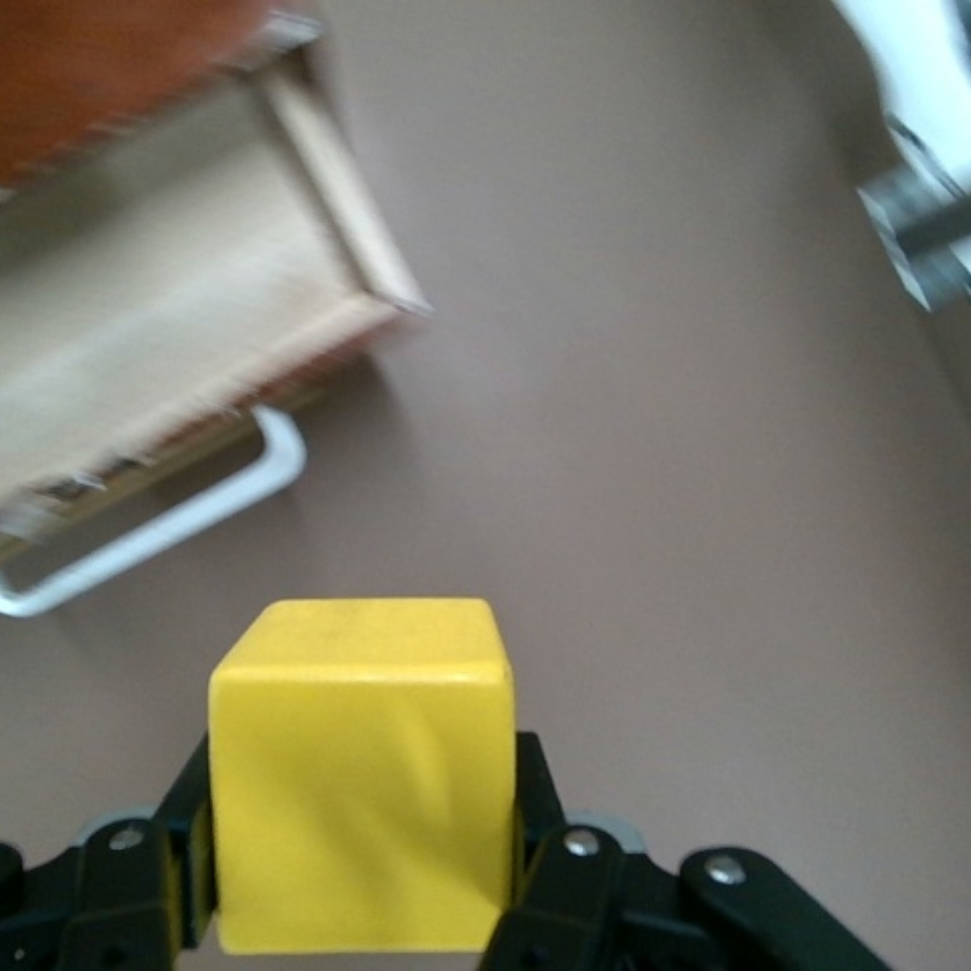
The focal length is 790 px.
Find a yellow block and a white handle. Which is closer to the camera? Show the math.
Yellow block: pixel (359, 713), depth ≈ 12.3 cm
White handle: pixel (278, 466), depth ≈ 37.1 cm
Depths: 12.3 < 37.1
Closer to the camera: yellow block
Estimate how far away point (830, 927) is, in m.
0.096
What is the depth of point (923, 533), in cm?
54.2
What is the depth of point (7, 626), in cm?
51.6
